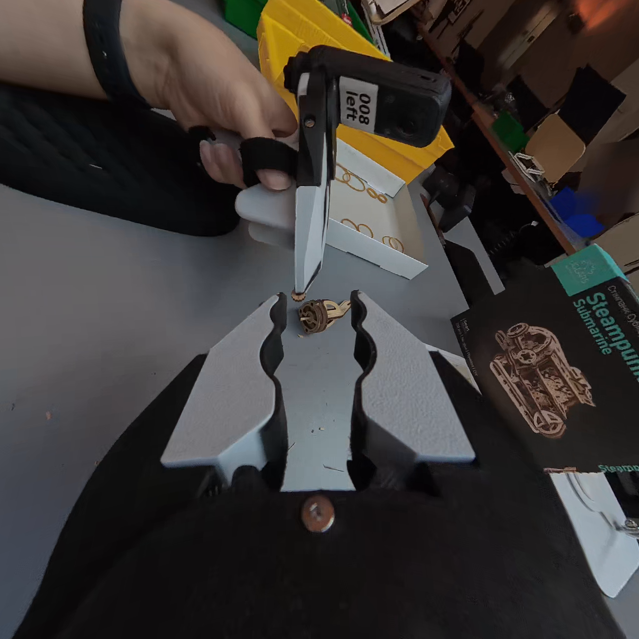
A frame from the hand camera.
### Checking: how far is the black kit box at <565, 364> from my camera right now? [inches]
approx. 11.1 inches

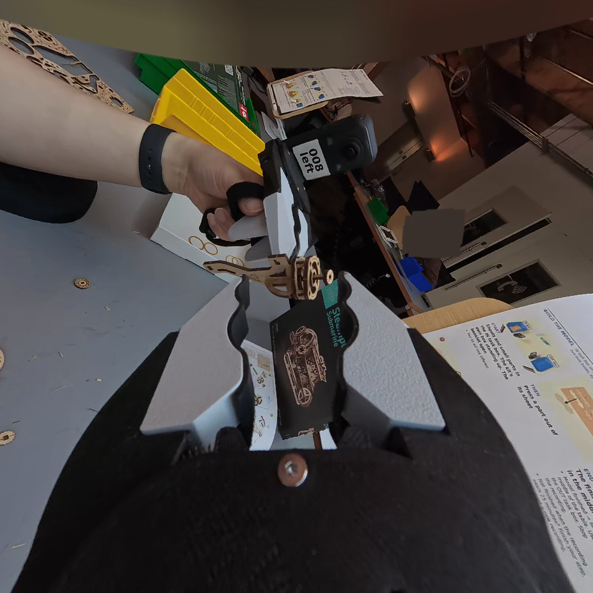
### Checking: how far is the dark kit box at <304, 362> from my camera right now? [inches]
approx. 14.9 inches

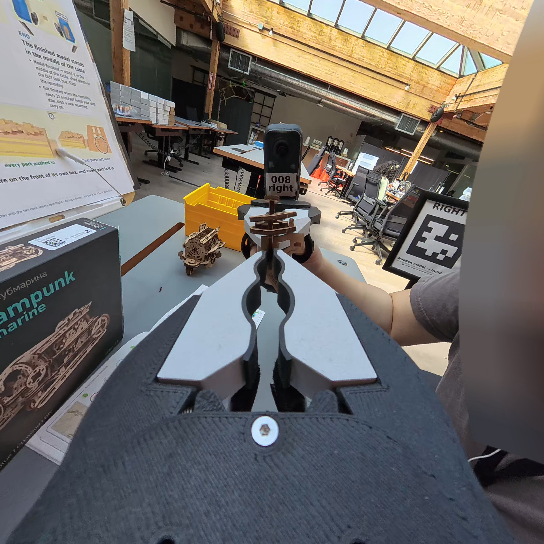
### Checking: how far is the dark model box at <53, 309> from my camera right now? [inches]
approx. 7.3 inches

